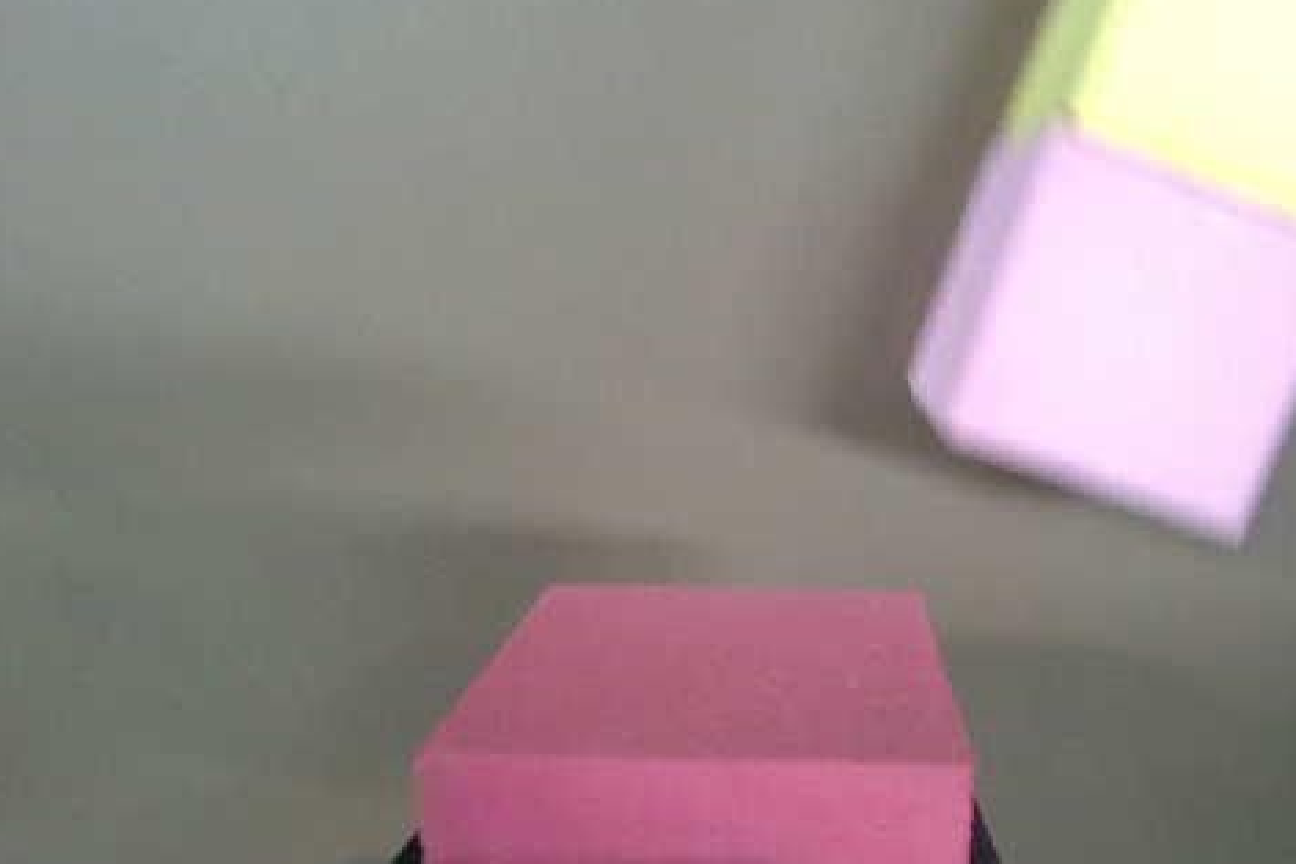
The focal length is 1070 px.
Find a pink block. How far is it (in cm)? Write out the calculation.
Position in the image: (700, 793)
Opposite edges: (422, 835), (969, 835)
Size in the image = 969 - 422 = 547 px
Physical size ≈ 5.8 cm
Distance = focal length × physical size / size in the image = 1070 × 5.8 / 547 = 11.3 cm
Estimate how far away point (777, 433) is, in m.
0.26
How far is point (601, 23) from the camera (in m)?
0.24
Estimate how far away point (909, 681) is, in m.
0.13
